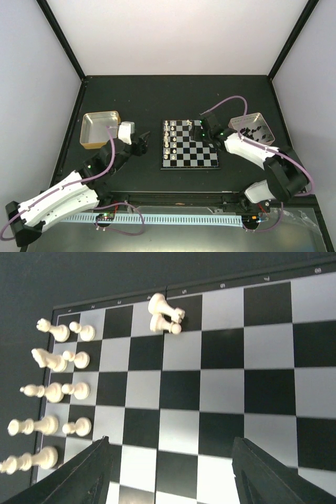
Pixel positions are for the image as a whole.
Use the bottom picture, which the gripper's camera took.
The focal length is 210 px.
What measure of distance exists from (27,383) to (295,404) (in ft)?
0.910

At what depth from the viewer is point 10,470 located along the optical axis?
0.526ft

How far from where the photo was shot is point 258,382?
0.141 m

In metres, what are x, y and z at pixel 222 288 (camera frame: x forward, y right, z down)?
(0.161, 0.044, -0.071)

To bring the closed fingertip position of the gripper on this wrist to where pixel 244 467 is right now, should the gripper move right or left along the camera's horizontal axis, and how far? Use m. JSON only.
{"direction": "right", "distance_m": 0.028}

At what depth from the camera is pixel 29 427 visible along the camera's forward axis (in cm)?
17.7

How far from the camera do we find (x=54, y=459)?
0.621 feet

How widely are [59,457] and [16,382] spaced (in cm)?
12.9

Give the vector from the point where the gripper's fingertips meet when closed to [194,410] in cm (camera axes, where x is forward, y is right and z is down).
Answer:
(5.8, 1.9, -0.9)

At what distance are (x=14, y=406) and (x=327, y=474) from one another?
12.32 inches

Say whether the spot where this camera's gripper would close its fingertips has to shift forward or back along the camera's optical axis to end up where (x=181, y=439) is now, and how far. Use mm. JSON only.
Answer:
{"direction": "forward", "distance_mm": 59}

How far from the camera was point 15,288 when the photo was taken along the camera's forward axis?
287mm

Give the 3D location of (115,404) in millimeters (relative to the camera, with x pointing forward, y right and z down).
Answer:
(180, -44, 22)

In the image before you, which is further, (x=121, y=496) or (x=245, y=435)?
(x=121, y=496)

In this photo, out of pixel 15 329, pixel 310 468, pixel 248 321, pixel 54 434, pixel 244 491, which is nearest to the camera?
pixel 244 491

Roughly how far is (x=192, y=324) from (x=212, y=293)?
0.094 feet

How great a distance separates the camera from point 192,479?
14.7 centimetres

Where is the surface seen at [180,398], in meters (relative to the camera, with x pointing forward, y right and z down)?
(0.159, 0.012, 0.016)

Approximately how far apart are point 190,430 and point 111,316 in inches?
5.03

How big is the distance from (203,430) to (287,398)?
60 millimetres

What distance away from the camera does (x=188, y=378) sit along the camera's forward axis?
160mm

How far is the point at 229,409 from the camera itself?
5.72 inches

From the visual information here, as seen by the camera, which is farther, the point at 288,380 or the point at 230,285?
the point at 230,285

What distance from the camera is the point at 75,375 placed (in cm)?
20.1

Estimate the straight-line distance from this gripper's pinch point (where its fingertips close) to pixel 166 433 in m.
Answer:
0.064

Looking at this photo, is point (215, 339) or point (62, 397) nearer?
point (215, 339)

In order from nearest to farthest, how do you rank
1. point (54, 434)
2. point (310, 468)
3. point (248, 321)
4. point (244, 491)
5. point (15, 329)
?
point (244, 491) → point (310, 468) → point (248, 321) → point (54, 434) → point (15, 329)
